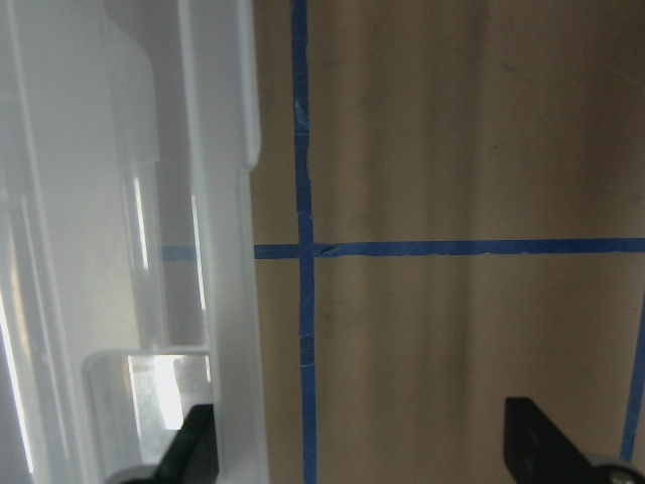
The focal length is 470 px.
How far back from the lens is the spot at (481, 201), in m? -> 0.309m
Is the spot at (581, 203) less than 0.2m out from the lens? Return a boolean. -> false
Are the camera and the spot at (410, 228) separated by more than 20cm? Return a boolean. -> true
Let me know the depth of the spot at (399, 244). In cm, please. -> 31.6cm
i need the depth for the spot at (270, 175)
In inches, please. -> 12.0in
